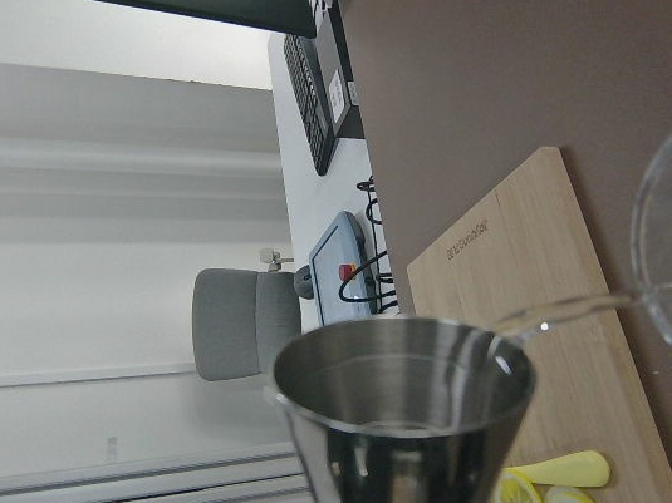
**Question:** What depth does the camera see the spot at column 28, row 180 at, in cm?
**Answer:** about 261.8 centimeters

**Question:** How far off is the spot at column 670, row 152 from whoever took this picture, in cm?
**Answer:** about 12.6 centimeters

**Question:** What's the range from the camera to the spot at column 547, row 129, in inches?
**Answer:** about 17.6 inches

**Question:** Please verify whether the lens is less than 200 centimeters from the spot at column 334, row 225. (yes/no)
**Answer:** yes

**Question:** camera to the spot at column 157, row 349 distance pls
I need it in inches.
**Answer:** about 98.5 inches

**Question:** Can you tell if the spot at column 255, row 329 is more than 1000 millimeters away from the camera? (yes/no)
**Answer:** yes

